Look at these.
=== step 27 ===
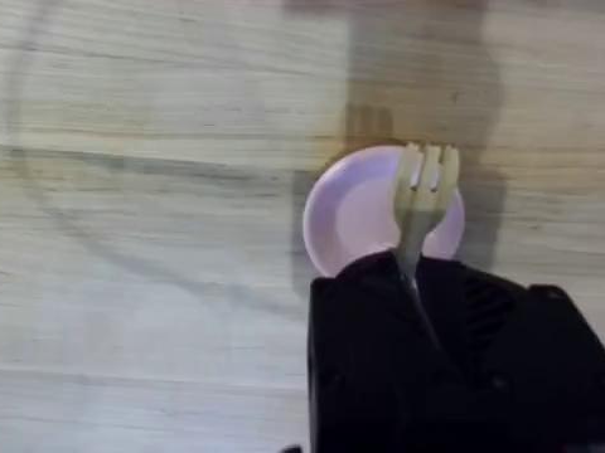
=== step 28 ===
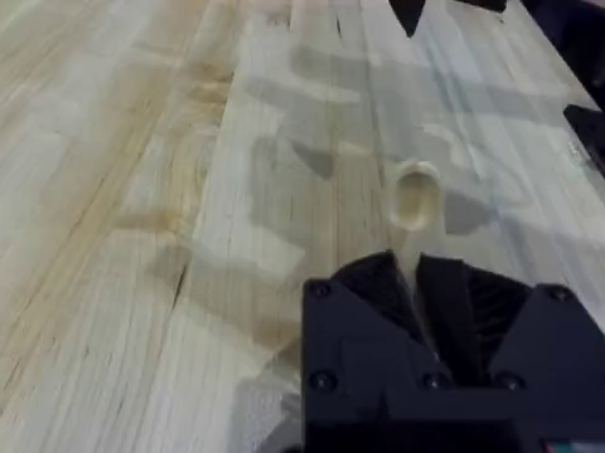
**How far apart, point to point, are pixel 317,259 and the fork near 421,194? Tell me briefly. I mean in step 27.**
Approximately 6.4 centimeters.

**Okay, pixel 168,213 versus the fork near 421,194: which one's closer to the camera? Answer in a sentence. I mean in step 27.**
The fork near 421,194 is nearer the lens.

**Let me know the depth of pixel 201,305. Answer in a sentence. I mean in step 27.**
It's roughly 25.7 centimeters from the lens.

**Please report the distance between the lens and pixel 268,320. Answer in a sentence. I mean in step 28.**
Its depth is about 25.4 centimeters.

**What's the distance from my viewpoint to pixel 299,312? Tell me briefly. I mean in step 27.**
Roughly 25.8 centimeters.

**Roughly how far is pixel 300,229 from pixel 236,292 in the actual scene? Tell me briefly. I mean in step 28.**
Close to 6.9 centimeters.

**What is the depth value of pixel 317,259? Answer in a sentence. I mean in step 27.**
It's 23.4 centimeters away.

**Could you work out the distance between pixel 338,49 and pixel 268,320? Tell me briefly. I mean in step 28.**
~35.6 centimeters

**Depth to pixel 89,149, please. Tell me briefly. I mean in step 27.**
22.4 centimeters.

